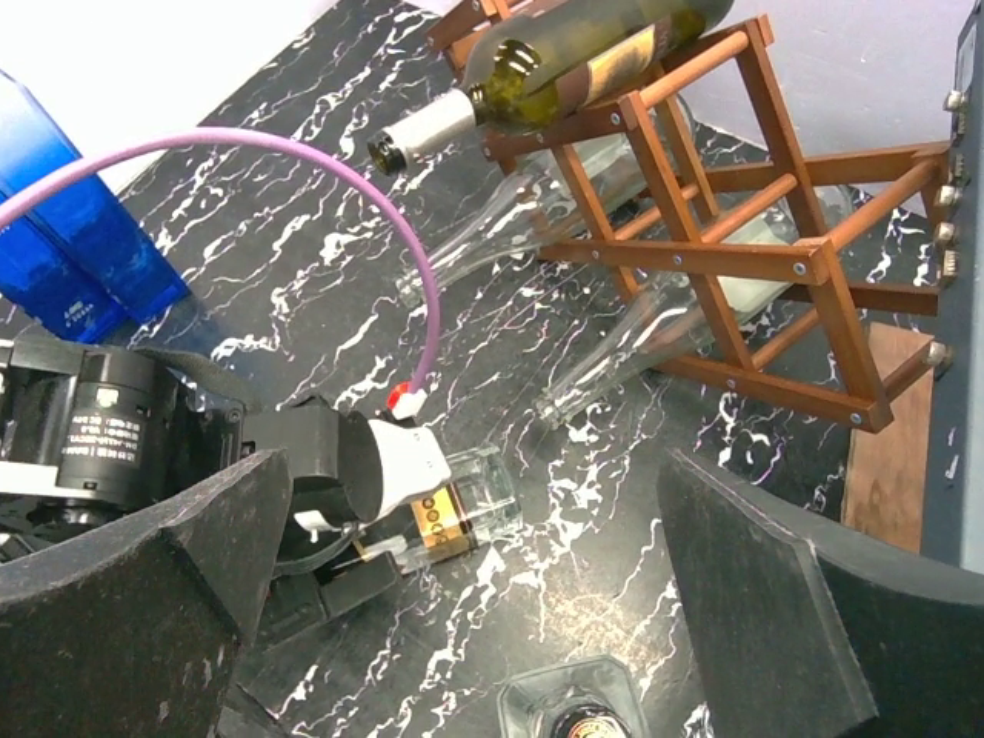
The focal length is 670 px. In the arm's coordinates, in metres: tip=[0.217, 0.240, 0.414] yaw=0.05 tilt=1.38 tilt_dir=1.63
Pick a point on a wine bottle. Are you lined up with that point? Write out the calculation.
Wine bottle: at (526, 219)
Where the gripper would land if it went straight down: (520, 658)
Offset right in the picture ≈ 0.023 m
Offset up in the picture ≈ 0.331 m
Picture right, in the arm's axes = (cos(yaw), sin(yaw)) = (cos(0.05), sin(0.05)) = (0.999, 0.050)
Picture up, in the arm's axes = (-sin(yaw), cos(yaw)) = (-0.050, 0.999)
Move = offset right × picture right + offset up × picture up = 0.023 × (0.999, 0.050) + 0.331 × (-0.050, 0.999) = (0.006, 0.332) m
New position = tip + move = (0.217, 0.240) + (0.006, 0.332) = (0.223, 0.572) m
Length of the move = √(0.006² + 0.332²) = 0.332 m
Lined up (within 0.02 m)? 0.332 ≥ 0.02, so no
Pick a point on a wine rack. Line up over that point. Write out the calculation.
Wine rack: at (694, 254)
Where the gripper would land if it went straight down: (520, 658)
Offset right in the picture ≈ 0.129 m
Offset up in the picture ≈ 0.226 m
Picture right, in the arm's axes = (cos(yaw), sin(yaw)) = (cos(0.05), sin(0.05)) = (0.999, 0.050)
Picture up, in the arm's axes = (-sin(yaw), cos(yaw)) = (-0.050, 0.999)
Move = offset right × picture right + offset up × picture up = 0.129 × (0.999, 0.050) + 0.226 × (-0.050, 0.999) = (0.118, 0.232) m
New position = tip + move = (0.217, 0.240) + (0.118, 0.232) = (0.335, 0.472) m
Length of the move = √(0.118² + 0.232²) = 0.260 m
Lined up before moving (within 0.02 m)? 0.260 ≥ 0.02, so no
